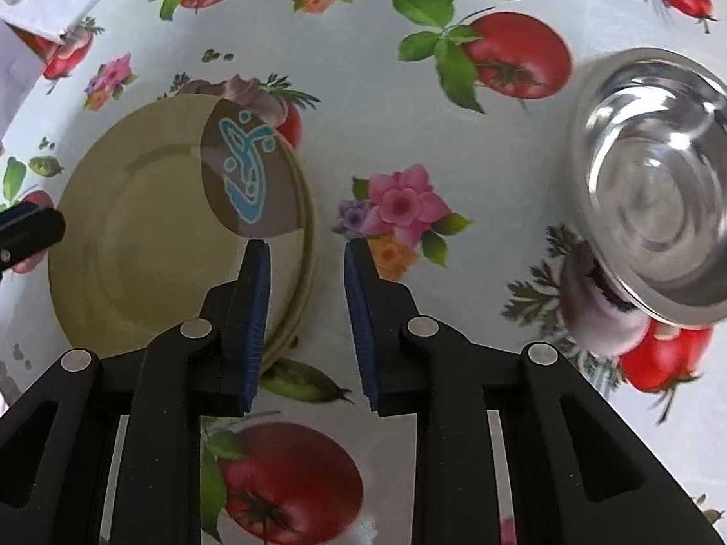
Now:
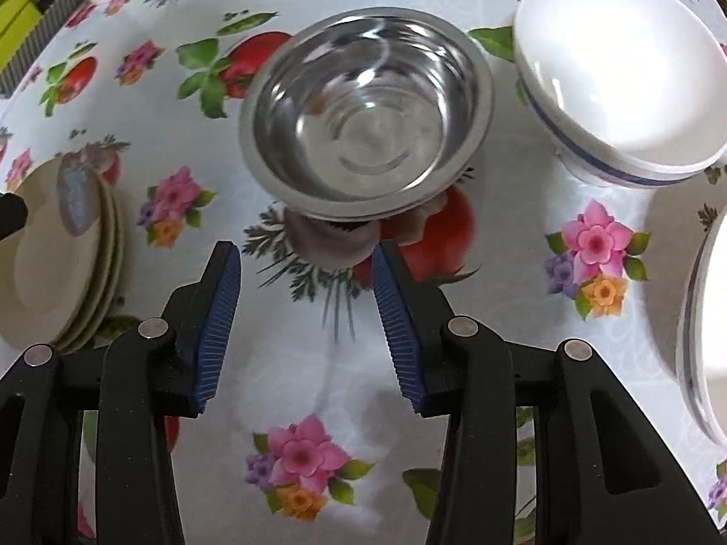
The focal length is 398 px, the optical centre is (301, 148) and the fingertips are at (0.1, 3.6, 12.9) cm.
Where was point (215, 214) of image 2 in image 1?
[467, 252]
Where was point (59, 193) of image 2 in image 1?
[206, 152]
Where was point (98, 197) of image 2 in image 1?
[289, 184]
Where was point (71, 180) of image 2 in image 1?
[233, 141]
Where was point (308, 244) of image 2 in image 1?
[579, 320]
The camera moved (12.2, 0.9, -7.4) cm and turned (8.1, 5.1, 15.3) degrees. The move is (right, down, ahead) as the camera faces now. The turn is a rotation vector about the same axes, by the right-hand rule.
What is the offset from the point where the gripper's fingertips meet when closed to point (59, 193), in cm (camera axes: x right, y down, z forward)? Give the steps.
Same point in image 1: (206, 152)
Lens distortion: too large to triangulate
Estimated depth ≈ 25.5 cm
Right of the camera ≈ -18.0 cm
Down from the camera ≈ 3.3 cm
Offset = (right, down, depth) − fingertips = (-18.0, 3.3, 25.5) − (0.1, 3.6, 12.9) = (-18.1, -0.3, 12.6) cm
Would closing now pinch that exact spot? no
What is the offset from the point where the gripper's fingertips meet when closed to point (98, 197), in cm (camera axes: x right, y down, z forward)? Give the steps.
Same point in image 1: (289, 184)
Lens distortion: too large to triangulate
Estimated depth ≈ 22.9 cm
Right of the camera ≈ -13.0 cm
Down from the camera ≈ 3.1 cm
Offset = (right, down, depth) − fingertips = (-13.0, 3.1, 22.9) − (0.1, 3.6, 12.9) = (-13.1, -0.5, 10.0) cm
Would closing now pinch that exact spot? no
